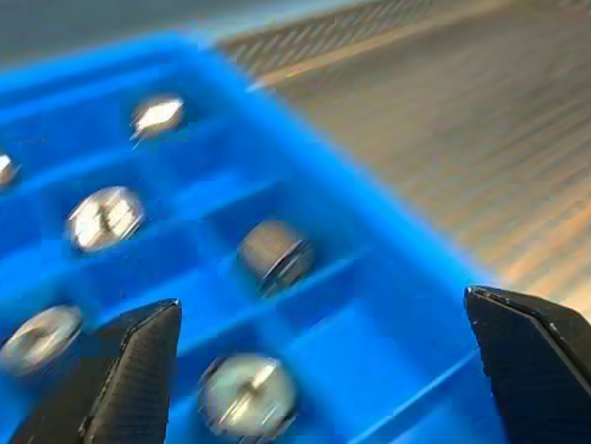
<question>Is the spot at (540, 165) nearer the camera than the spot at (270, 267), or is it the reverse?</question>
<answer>Looks like the spot at (270, 267).</answer>
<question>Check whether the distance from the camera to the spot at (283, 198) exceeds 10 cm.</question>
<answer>yes</answer>
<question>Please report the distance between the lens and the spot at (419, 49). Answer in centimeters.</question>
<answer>41.8 cm.</answer>
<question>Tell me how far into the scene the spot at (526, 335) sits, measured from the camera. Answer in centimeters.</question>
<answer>Roughly 8.1 cm from the viewpoint.</answer>
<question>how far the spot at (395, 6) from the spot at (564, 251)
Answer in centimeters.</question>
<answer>That's roughly 27.8 cm.</answer>
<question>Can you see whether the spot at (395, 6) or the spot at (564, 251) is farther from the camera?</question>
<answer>Looks like the spot at (395, 6).</answer>
